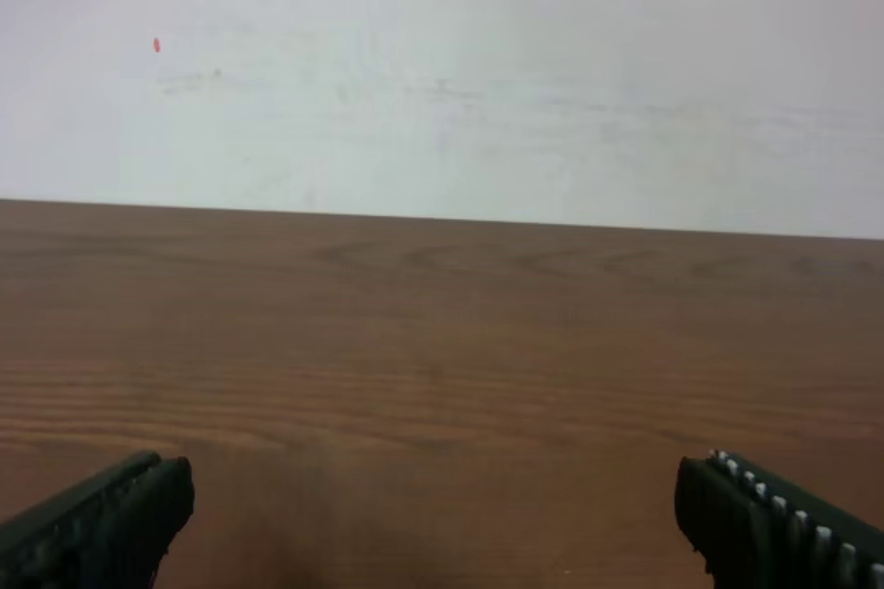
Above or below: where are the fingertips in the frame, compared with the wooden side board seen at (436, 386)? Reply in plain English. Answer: In the frame, the fingertips are below the wooden side board seen at (436, 386).
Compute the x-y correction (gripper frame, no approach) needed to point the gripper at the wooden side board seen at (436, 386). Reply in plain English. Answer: The gripper should go 0.1 inches to the left and 6.1 inches down.
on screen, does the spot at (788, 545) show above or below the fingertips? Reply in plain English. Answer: In the picture, the spot at (788, 545) is below the fingertips.
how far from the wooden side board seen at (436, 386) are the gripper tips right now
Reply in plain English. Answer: 11.3 inches from the fingertips.
